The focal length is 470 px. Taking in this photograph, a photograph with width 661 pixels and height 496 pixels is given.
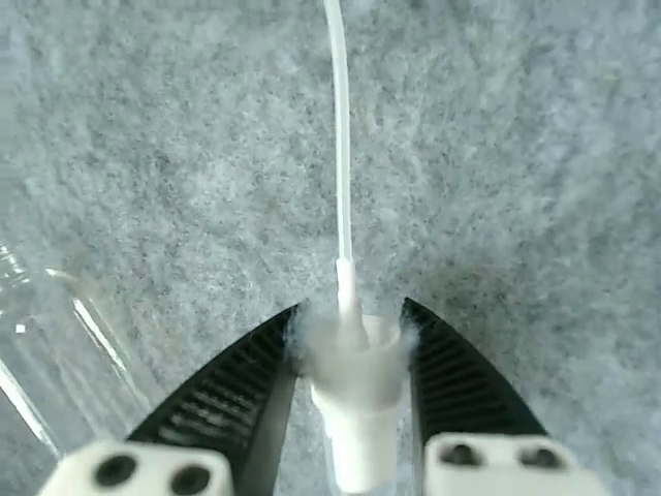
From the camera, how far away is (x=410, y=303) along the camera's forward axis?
0.131 meters

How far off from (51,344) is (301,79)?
160mm

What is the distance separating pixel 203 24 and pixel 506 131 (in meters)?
0.084

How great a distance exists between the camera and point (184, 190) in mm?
148

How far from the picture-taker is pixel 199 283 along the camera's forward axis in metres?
0.159

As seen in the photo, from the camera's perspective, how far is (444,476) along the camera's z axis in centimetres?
7.1

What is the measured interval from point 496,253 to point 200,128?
0.298 feet

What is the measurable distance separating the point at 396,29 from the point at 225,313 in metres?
0.103

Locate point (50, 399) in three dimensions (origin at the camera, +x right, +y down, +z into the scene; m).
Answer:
(-0.130, 0.069, 0.215)

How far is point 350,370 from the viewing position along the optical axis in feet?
0.371

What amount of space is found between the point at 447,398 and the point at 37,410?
214 mm

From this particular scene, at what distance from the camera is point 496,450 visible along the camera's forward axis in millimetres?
76

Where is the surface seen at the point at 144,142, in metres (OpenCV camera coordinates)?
(-0.059, -0.034, 0.146)

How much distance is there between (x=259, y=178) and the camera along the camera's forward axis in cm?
13.7

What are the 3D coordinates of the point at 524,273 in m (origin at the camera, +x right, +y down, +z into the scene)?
(0.050, 0.006, 0.122)

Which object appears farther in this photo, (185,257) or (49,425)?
(49,425)

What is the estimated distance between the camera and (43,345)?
0.660 feet

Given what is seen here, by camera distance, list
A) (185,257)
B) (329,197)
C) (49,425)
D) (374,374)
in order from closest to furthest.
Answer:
(374,374)
(329,197)
(185,257)
(49,425)

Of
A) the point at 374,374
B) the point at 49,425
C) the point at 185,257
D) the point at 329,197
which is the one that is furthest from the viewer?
the point at 49,425

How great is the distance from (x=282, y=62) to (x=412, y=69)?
0.112 feet

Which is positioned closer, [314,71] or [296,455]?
[314,71]

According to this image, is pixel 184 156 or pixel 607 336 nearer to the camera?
pixel 607 336

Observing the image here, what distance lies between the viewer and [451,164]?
11.8 cm
